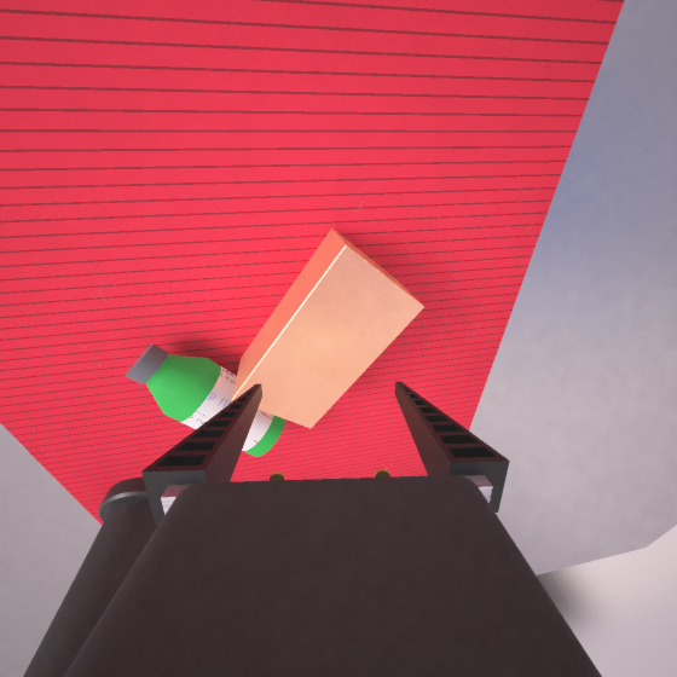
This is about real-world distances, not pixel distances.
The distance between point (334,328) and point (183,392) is 0.126 meters.
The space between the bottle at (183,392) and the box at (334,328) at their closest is 0.007 meters.
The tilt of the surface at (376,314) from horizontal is 0°.
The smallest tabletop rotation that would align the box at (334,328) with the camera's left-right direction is 52°.
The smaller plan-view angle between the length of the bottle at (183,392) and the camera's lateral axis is 50°.
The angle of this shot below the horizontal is 57°.
